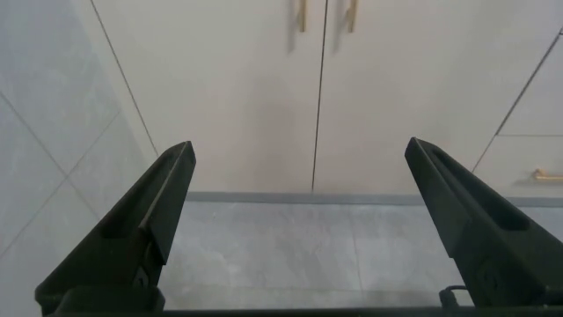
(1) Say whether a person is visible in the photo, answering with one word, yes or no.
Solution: No
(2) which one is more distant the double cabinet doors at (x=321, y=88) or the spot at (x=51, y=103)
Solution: double cabinet doors at (x=321, y=88)
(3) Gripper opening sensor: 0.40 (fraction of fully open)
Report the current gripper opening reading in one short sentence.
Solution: The gripper opening reads 0.40 of fully open.
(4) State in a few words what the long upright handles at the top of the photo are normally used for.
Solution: Pulling the doors open
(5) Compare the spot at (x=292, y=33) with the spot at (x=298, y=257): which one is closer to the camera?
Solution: spot at (x=292, y=33)
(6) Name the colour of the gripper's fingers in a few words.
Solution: Black
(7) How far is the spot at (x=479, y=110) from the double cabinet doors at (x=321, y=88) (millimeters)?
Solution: 318
